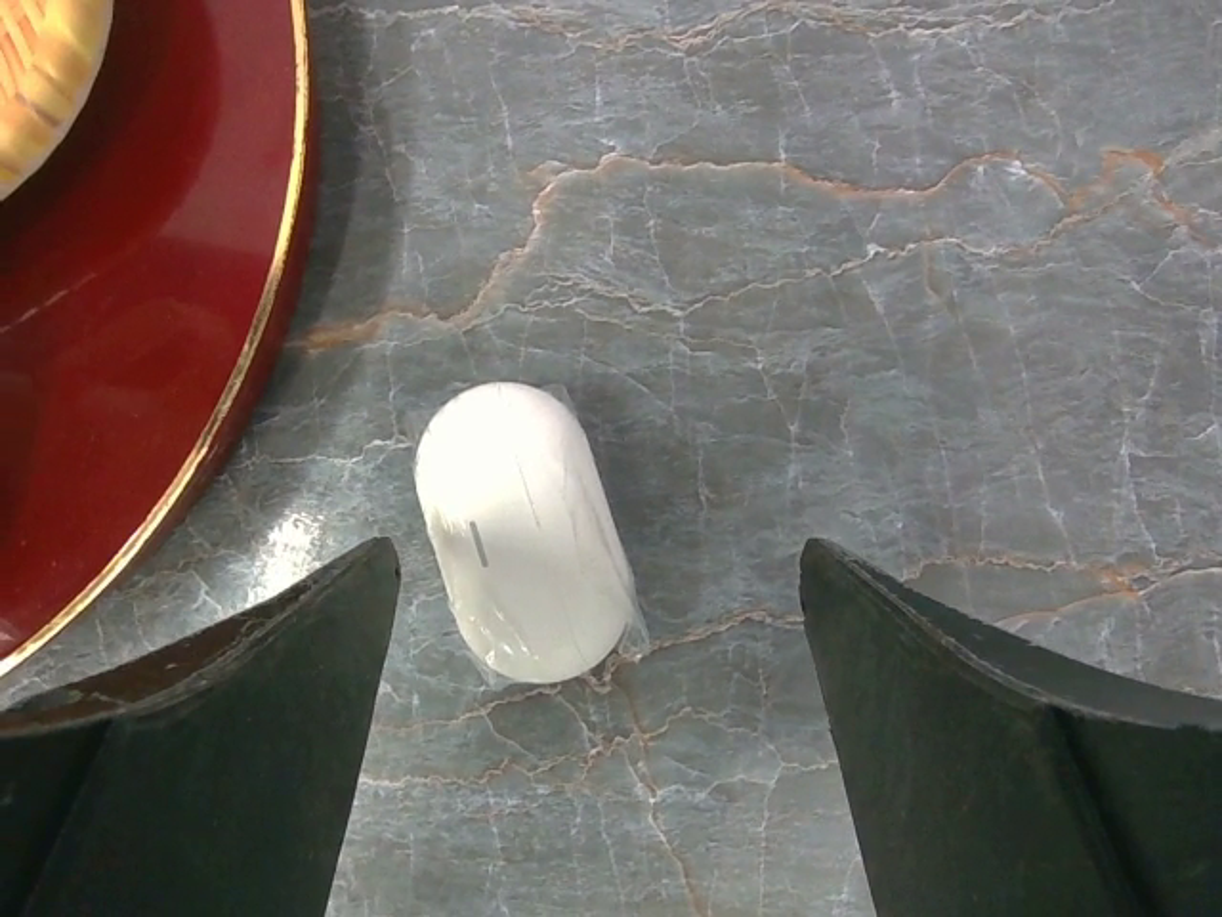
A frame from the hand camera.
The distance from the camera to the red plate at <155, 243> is 183 mm.
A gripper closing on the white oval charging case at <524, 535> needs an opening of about 40 mm.
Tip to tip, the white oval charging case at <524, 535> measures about 67 mm.
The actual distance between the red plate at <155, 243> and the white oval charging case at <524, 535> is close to 120 mm.
